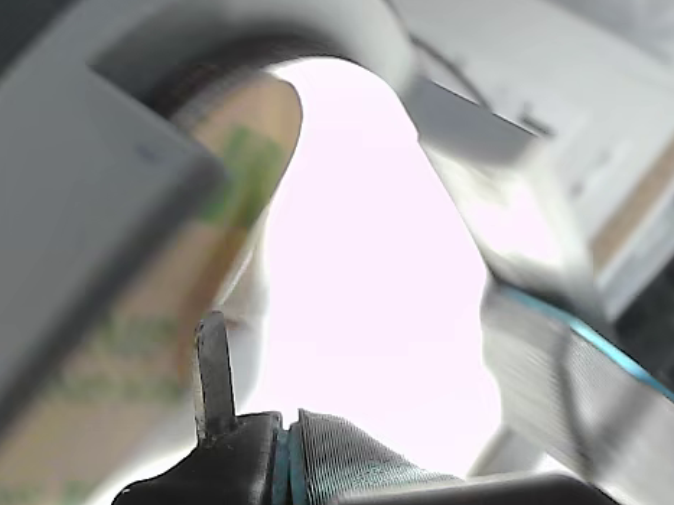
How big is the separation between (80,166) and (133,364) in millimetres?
32

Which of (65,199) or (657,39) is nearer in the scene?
(65,199)

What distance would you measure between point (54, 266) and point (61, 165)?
0.41 inches

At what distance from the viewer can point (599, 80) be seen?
160.3 centimetres

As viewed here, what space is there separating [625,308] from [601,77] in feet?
1.86

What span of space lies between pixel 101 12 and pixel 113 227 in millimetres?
28

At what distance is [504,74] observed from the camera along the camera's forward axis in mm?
1628

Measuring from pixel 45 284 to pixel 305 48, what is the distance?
4.3cm

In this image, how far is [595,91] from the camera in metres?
1.59

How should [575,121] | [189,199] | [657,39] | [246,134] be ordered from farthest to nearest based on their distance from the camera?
[657,39] → [575,121] → [246,134] → [189,199]

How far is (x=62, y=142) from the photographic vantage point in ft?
0.30

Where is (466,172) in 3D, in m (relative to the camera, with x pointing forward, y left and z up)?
(0.128, -0.017, 0.010)

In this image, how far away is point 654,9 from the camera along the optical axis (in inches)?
77.06

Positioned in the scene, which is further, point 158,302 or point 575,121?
point 575,121

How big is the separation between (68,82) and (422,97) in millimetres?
54

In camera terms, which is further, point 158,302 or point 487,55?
point 487,55

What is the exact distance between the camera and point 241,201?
11.1 centimetres

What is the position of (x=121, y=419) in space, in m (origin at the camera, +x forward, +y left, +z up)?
(0.116, 0.026, -0.020)

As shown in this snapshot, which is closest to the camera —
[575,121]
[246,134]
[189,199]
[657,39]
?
[189,199]

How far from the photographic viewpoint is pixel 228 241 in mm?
113

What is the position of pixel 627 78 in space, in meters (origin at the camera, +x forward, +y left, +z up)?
(1.598, -0.486, 0.293)

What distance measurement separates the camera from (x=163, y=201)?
3.27 inches

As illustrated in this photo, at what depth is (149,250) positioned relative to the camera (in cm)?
8.5
